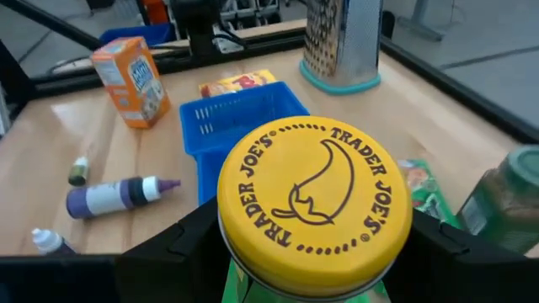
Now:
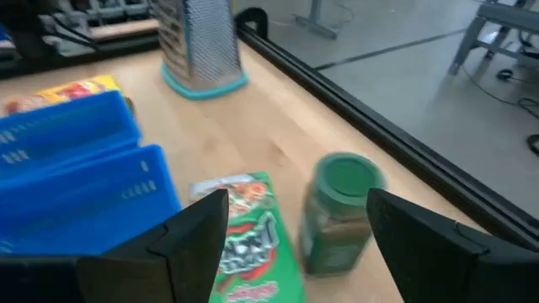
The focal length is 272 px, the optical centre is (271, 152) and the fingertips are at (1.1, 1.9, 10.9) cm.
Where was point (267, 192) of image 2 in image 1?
[428, 177]
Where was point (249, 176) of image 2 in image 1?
[409, 162]
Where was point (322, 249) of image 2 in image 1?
[500, 231]
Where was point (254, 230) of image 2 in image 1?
[423, 207]
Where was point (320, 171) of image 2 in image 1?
[511, 159]
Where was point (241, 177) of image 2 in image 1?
[402, 162]
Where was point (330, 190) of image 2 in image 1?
[529, 175]
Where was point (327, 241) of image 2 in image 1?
[508, 223]
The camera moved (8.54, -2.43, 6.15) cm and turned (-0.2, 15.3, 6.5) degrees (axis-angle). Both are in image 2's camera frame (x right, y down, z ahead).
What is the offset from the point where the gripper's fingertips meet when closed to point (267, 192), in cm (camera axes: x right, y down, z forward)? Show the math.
Same point in image 1: (428, 177)
Lens distortion: small
Corrected for the turn = (428, 177) rotated by (0.2, -15.3, -6.5) degrees = (344, 161)
Disparity in x = 344 - 267 = 77 px
Pixels from centre = 344 - 271 = 73 px
Depth = (focal length × move right - pixels from centre × move ahead) / disparity = (272 × 8.54 - 73 × 6.15) / 77 = (2322.88 - 448.95) / 77 = 1873.93 / 77 = 24.3 cm
Right of the camera = (x - centre x) × depth / focal length = (267 - 271) × 24.3 / 272 = -0.4 cm
Down from the camera = (y - centre y) × depth / focal length = (192 - 152) × 24.3 / 272 = 3.6 cm
From the fingertips = (right, down, depth) - fingertips = (-0.4, 3.6, 24.3) - (1.1, 1.9, 10.9) = (-1.5, 1.7, 13.4) cm
Is that point where the fingertips would close? no
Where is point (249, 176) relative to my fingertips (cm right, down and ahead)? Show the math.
Same point in image 1: (409, 162)
Lens distortion: small
Corrected for the turn = (409, 162) rotated by (0.2, -15.3, -6.5) degrees = (327, 150)
Disparity in x = 327 - 249 = 78 px
Pixels from centre = 327 - 271 = 56 px
Depth = (focal length × move right - pixels from centre × move ahead) / disparity = (272 × 8.54 - 56 × 6.15) / 78 = (2322.88 - 344.4) / 78 = 1978.48 / 78 = 25.4 cm
Right of the camera = (x - centre x) × depth / focal length = (249 - 271) × 25.4 / 272 = -2.1 cm
Down from the camera = (y - centre y) × depth / focal length = (176 - 152) × 25.4 / 272 = 2.2 cm
From the fingertips = (right, down, depth) - fingertips = (-2.1, 2.2, 25.4) - (1.1, 1.9, 10.9) = (-3.2, 0.3, 14.5) cm
Is that point where the fingertips would close? no
